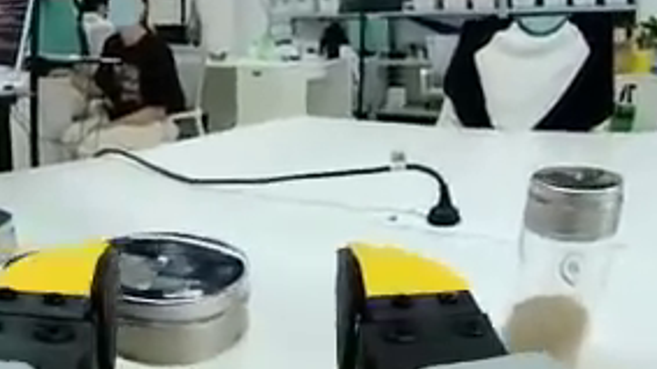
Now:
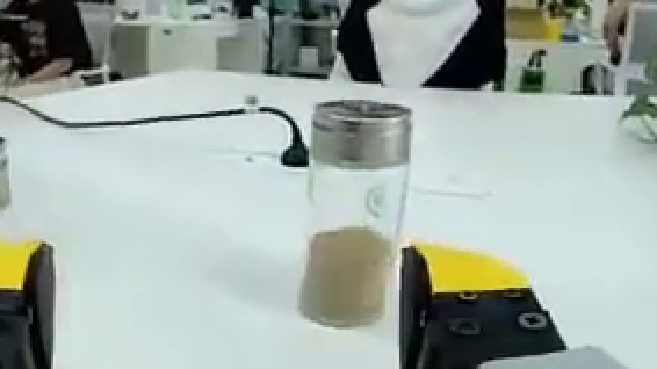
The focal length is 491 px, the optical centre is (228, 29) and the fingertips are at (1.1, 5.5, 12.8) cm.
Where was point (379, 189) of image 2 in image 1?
[576, 257]
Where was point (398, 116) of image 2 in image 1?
[614, 185]
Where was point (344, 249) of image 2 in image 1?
[541, 319]
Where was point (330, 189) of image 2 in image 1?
[529, 258]
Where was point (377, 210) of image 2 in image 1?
[572, 278]
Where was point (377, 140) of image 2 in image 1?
[594, 212]
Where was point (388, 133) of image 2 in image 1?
[606, 205]
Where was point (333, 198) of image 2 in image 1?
[529, 267]
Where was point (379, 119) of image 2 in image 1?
[597, 190]
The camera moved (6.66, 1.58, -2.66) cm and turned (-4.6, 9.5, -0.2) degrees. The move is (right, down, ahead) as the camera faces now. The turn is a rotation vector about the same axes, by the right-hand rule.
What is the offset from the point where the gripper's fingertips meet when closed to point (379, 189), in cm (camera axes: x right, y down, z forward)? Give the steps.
Match in image 1: (576, 257)
Lens distortion: too large to triangulate
Depth by eye ≈ 23.0 cm
Right of the camera ≈ 7.6 cm
Down from the camera ≈ 8.1 cm
From the fingertips = (right, down, depth) - fingertips = (7.6, 8.1, 23.0) - (1.1, 5.5, 12.8) = (6.5, 2.6, 10.2) cm
Between the fingers? no
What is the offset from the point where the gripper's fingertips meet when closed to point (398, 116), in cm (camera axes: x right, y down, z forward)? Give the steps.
Match in image 1: (614, 185)
Lens distortion: too large to triangulate
Depth by eye ≈ 23.4 cm
Right of the camera ≈ 8.6 cm
Down from the camera ≈ 4.4 cm
From the fingertips = (right, down, depth) - fingertips = (8.6, 4.4, 23.4) - (1.1, 5.5, 12.8) = (7.5, -1.1, 10.6) cm
Between the fingers? no
